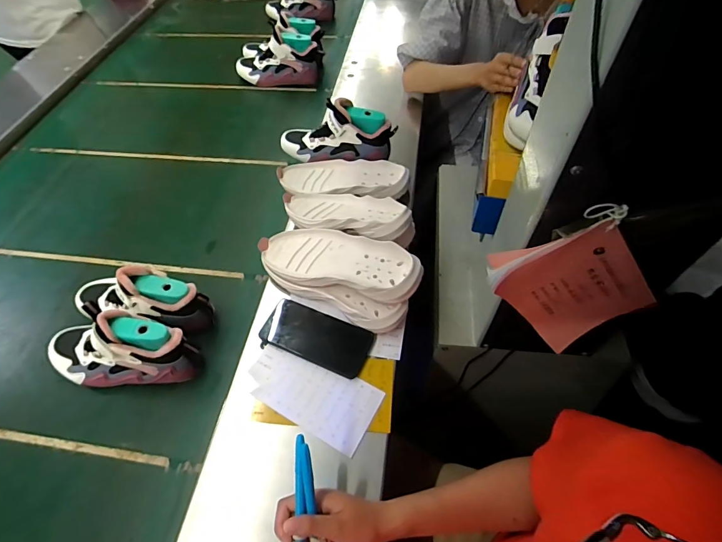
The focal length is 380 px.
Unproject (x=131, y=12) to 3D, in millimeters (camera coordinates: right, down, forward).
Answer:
(-817, -923, 1363)

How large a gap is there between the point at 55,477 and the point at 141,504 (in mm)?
141

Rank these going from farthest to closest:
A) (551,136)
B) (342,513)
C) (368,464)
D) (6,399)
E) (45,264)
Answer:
(45,264) → (6,399) → (368,464) → (342,513) → (551,136)

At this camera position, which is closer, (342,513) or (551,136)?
(551,136)

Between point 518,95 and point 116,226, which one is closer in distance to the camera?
point 518,95

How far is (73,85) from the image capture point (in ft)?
3.52

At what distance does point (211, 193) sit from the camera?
0.80 m

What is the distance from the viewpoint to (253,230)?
2.501 ft

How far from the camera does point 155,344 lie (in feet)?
1.72

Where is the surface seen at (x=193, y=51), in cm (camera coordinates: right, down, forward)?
(-53.1, -69.4, 120.7)

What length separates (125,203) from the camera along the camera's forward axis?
79.1 centimetres

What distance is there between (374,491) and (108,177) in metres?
0.82

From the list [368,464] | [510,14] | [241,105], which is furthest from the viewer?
[241,105]

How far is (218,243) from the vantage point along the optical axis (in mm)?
745

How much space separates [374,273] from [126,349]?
0.36 metres

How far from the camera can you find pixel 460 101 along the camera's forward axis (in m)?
0.97

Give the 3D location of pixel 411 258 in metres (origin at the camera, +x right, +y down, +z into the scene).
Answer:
(0.073, -0.019, 0.554)

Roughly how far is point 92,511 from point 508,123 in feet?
2.67

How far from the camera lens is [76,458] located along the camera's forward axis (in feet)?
1.76

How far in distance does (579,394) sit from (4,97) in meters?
1.63

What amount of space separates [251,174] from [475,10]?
60.6 centimetres

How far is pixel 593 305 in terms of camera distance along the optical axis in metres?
0.44
